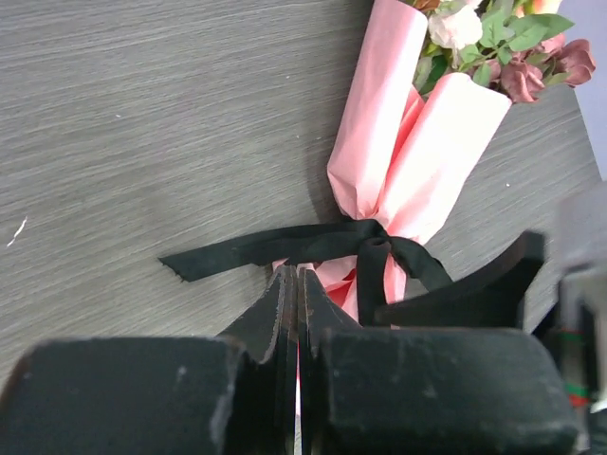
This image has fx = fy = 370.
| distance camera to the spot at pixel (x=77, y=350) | 33 millimetres |
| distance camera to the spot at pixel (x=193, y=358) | 33 millimetres |
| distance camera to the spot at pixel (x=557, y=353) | 145 millimetres |
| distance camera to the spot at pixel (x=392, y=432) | 29 millimetres |
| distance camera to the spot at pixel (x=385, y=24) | 299 millimetres |
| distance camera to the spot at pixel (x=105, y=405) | 30 millimetres |
